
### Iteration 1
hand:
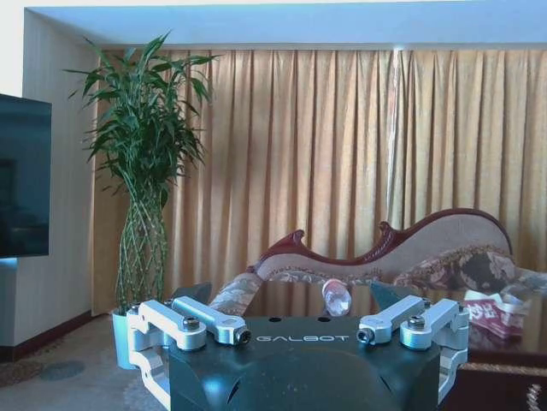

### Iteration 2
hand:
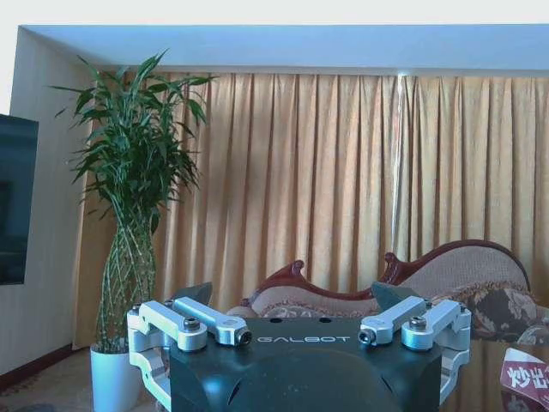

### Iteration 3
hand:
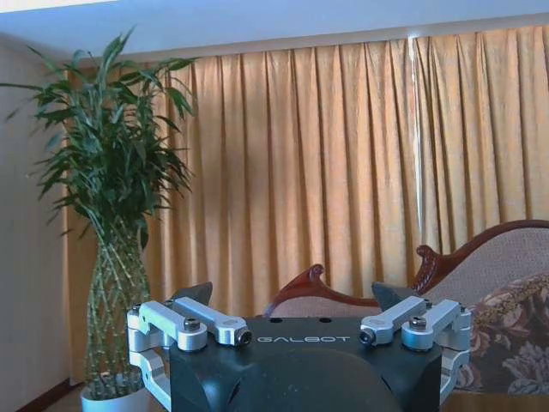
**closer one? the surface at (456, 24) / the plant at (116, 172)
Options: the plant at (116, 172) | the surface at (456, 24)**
the plant at (116, 172)

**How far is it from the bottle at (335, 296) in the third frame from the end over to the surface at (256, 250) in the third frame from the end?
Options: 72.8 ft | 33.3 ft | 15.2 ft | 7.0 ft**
7.0 ft

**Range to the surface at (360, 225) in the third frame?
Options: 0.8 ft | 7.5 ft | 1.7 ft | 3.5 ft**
7.5 ft

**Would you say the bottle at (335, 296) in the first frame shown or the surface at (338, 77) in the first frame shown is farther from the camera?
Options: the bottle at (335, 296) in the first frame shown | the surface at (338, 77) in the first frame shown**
the surface at (338, 77) in the first frame shown

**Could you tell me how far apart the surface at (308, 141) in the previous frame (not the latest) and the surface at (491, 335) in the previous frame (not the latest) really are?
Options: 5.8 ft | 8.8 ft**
5.8 ft

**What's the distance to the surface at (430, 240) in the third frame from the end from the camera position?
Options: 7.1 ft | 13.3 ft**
7.1 ft

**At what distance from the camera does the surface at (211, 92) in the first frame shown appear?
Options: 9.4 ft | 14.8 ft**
9.4 ft

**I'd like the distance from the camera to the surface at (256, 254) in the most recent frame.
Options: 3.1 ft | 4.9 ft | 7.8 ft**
7.8 ft

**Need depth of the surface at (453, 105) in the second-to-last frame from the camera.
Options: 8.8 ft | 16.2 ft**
8.8 ft

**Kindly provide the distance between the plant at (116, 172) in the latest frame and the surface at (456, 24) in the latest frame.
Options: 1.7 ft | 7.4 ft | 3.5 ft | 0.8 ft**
7.4 ft

